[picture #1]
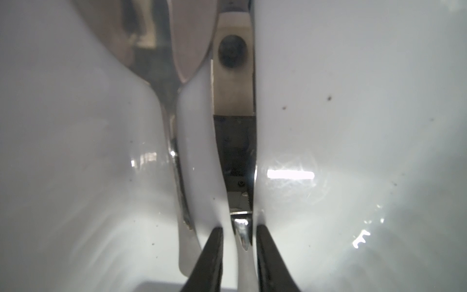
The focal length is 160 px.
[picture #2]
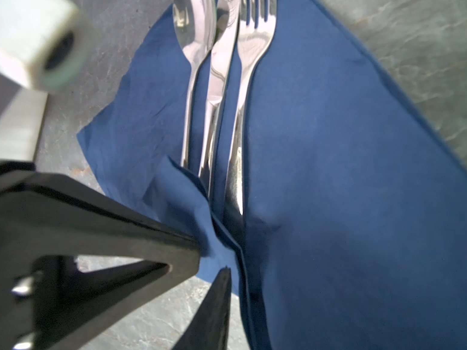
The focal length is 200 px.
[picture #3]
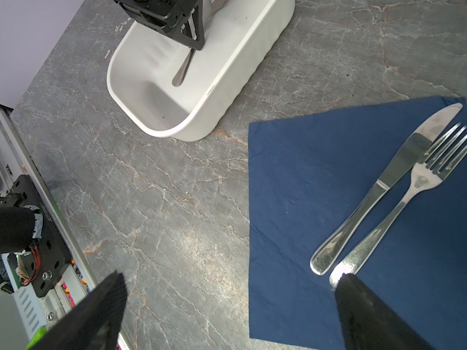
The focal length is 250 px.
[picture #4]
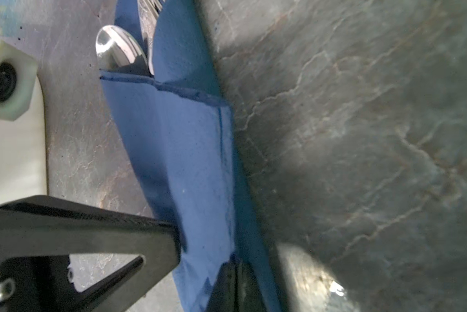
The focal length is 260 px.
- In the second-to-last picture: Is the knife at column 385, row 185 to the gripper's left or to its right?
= right
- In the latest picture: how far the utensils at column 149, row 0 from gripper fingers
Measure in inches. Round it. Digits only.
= 5
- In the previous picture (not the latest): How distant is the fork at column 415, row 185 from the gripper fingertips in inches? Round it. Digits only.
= 8
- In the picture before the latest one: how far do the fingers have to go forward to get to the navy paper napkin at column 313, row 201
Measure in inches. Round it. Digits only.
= 5
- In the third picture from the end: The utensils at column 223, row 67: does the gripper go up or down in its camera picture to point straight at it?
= up
